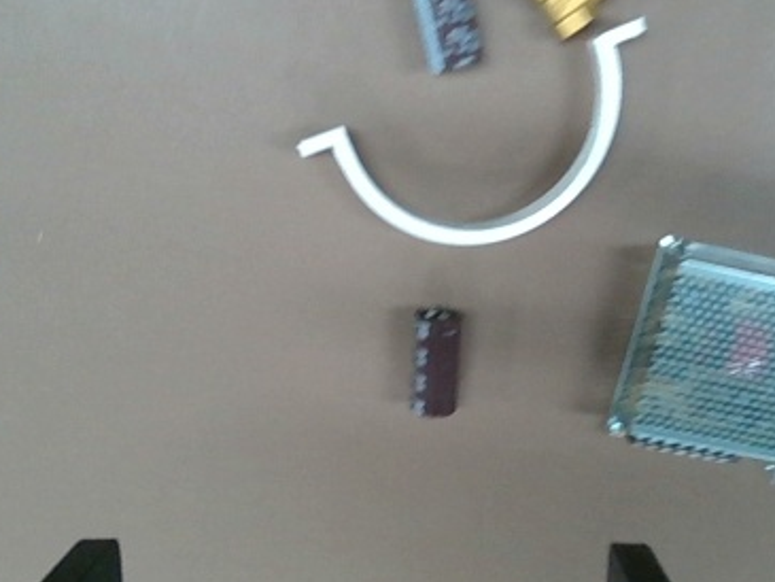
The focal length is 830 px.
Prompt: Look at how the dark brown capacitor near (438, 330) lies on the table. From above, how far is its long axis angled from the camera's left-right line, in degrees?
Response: 88 deg

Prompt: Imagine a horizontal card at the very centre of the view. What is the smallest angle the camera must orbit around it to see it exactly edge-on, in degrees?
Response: 74 deg

